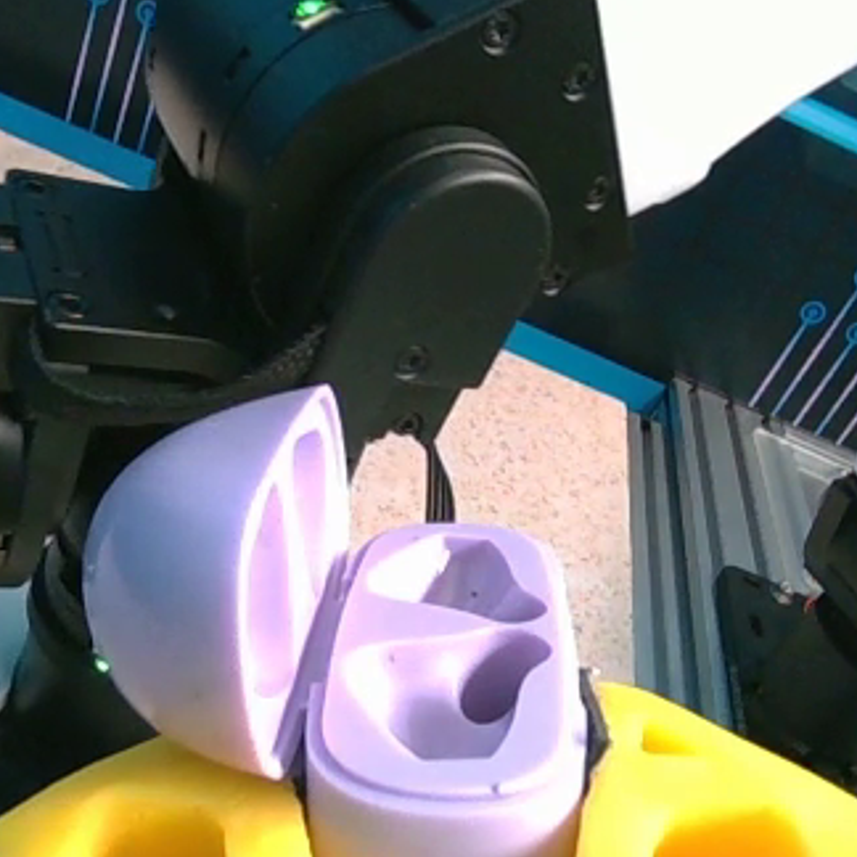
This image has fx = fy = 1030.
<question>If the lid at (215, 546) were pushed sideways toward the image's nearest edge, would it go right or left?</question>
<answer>Left</answer>
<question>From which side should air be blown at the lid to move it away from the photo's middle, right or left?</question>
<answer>Right</answer>
